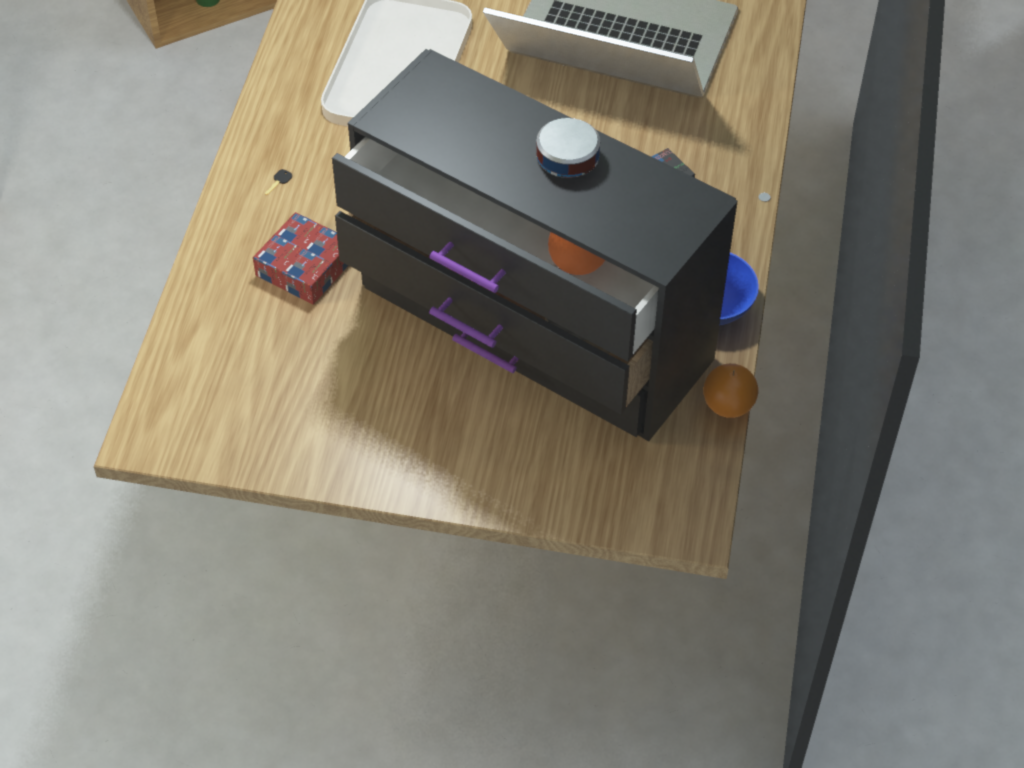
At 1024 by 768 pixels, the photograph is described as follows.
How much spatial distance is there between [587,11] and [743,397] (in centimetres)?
87.8

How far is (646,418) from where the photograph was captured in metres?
2.62

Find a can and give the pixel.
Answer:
(568, 147)

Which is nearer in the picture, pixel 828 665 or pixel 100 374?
pixel 828 665

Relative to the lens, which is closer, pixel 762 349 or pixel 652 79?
pixel 652 79

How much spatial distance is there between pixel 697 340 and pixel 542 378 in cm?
23.1

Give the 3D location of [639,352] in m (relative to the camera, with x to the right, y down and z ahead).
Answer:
(0.170, -0.042, 2.505)

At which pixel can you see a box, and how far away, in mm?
(300, 258), 2809 mm

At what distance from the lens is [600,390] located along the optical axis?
99.57 inches

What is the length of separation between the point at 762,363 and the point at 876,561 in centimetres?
47.2

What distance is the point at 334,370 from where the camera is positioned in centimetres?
273.7

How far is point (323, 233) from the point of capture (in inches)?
111.81

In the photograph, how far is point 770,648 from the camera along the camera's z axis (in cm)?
320.2

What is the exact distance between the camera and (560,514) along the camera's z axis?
2.59 metres

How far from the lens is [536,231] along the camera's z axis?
2.59 m

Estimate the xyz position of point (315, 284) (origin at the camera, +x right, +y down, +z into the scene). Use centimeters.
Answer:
(-29.2, -14.8, 278.7)

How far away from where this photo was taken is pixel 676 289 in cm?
243.6

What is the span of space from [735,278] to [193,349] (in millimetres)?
814
